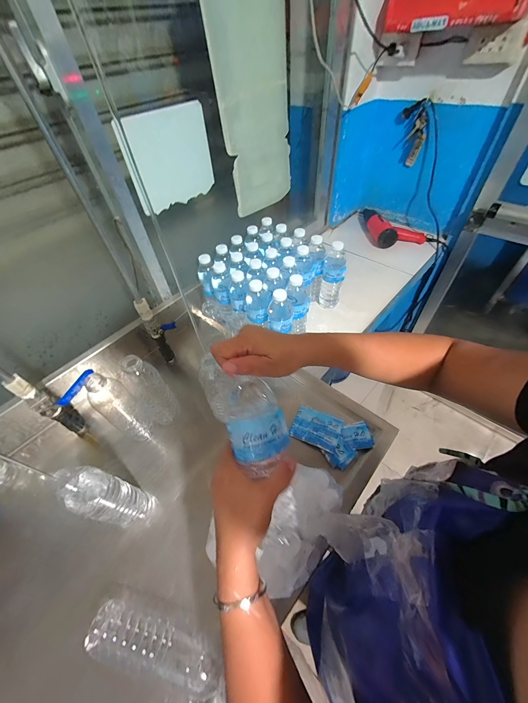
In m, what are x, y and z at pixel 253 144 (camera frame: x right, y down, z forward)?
(-0.029, -0.538, 0.703)

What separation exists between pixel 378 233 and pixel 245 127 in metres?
0.61

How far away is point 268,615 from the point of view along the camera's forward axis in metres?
0.26

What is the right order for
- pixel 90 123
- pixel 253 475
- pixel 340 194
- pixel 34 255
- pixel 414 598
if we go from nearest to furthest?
pixel 414 598 < pixel 253 475 < pixel 90 123 < pixel 34 255 < pixel 340 194

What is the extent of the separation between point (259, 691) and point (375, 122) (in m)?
1.37

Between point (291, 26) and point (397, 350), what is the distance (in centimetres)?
106.7

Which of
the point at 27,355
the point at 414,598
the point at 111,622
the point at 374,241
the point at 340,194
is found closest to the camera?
the point at 414,598

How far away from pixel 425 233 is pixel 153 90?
102.5 centimetres

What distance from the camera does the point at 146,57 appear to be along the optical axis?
2.283 feet

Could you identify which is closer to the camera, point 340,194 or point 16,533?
point 16,533

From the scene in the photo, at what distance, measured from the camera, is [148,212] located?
60.7cm

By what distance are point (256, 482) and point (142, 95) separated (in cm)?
102.3

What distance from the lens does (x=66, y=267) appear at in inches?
29.26

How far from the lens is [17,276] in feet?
2.26

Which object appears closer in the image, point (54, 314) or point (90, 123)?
point (90, 123)

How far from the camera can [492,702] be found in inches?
5.99

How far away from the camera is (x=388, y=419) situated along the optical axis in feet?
4.89

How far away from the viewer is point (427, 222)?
1.07 m

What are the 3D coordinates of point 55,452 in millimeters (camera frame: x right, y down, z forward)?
(-470, 229, 611)

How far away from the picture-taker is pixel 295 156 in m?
1.10

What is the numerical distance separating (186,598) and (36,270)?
0.81m

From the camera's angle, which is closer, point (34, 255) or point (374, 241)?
point (34, 255)

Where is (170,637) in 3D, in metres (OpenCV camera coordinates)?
(-0.132, 0.407, 0.384)
